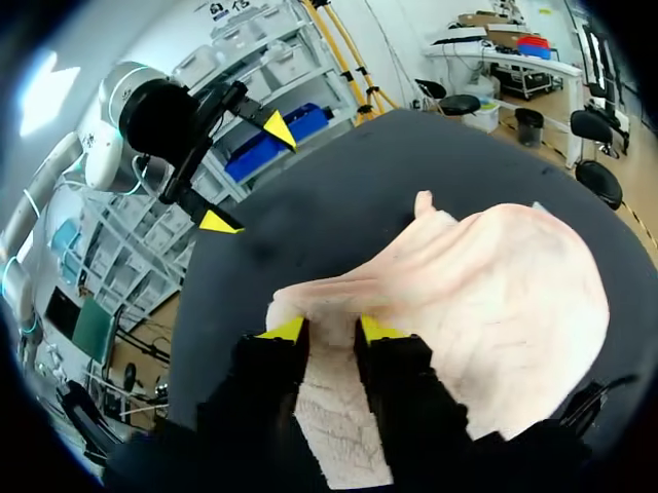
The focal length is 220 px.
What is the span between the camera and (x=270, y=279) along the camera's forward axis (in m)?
0.280

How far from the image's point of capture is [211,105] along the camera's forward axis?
15.2 cm

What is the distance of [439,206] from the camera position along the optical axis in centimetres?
22.0

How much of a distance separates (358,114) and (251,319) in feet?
5.191

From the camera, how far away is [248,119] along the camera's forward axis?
0.540 feet

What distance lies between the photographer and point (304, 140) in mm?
1547

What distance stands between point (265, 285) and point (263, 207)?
21.4 centimetres

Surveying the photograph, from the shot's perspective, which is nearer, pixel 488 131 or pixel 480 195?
pixel 480 195

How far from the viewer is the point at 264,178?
1938mm

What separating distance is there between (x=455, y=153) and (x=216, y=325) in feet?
1.440

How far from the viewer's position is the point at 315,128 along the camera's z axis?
1.498 m

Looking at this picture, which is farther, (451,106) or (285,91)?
(285,91)

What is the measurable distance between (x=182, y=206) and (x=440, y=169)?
0.310 meters

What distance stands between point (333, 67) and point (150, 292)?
334.8 cm

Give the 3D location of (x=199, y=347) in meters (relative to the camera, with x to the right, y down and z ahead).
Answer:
(-0.210, 0.165, 0.264)

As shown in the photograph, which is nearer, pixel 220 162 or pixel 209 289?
pixel 209 289

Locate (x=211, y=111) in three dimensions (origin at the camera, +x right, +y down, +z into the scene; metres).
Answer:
(-0.117, -0.125, 0.154)

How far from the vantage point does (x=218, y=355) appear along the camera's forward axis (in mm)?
235

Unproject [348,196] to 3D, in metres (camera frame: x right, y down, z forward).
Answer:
(0.021, -0.068, 0.315)

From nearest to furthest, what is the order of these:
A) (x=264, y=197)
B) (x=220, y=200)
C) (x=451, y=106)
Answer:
(x=264, y=197)
(x=451, y=106)
(x=220, y=200)

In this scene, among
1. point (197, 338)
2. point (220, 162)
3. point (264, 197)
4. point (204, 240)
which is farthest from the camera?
point (220, 162)

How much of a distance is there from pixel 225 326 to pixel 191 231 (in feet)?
6.931

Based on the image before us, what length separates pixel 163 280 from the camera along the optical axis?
7.442 ft
